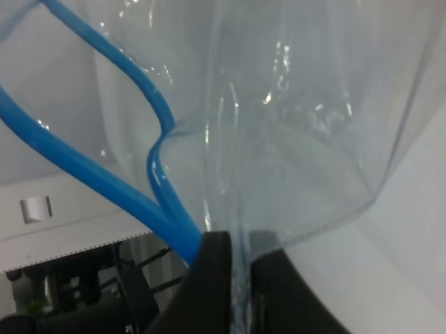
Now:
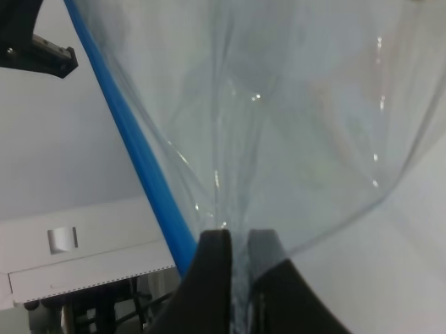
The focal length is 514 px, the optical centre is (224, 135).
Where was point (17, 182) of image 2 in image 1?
out of view
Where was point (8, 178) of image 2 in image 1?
out of view
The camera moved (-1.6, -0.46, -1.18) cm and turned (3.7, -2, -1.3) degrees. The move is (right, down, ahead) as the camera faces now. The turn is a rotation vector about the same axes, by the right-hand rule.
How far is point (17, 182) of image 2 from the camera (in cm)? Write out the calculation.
Same point in image 1: out of view, so can't triangulate
Depth by eye ≈ 88.0 cm
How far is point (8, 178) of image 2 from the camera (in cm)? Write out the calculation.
Same point in image 1: out of view, so can't triangulate
Depth by eye ≈ 87.0 cm
